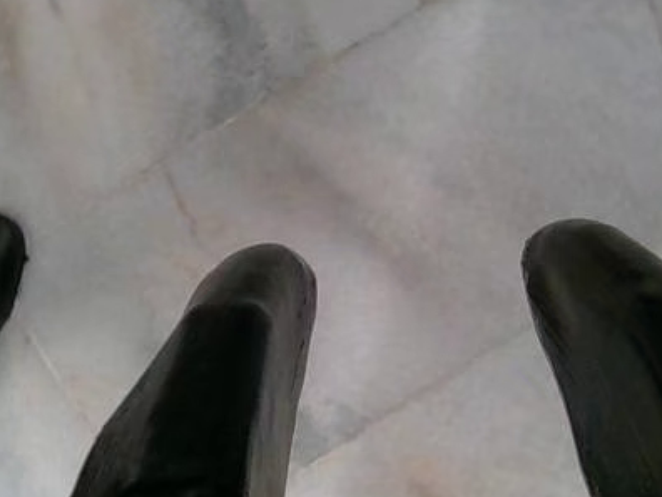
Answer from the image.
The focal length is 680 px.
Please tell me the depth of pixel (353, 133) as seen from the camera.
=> 65.2cm
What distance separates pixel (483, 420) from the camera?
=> 65.1cm
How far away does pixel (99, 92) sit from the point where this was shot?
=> 64.6cm
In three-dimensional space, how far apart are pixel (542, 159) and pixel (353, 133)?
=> 18.5cm
